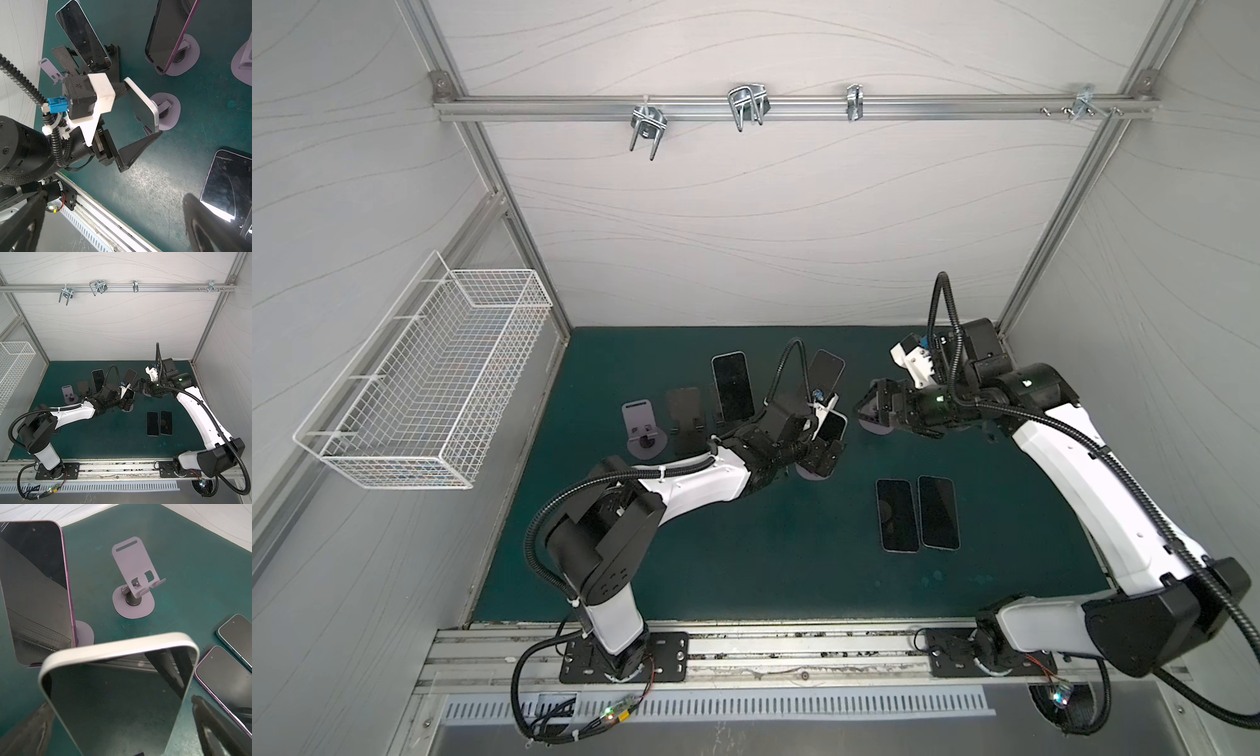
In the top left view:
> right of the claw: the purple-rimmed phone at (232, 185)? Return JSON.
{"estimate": true}
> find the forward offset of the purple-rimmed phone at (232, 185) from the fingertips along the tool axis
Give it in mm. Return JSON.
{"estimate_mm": 114}
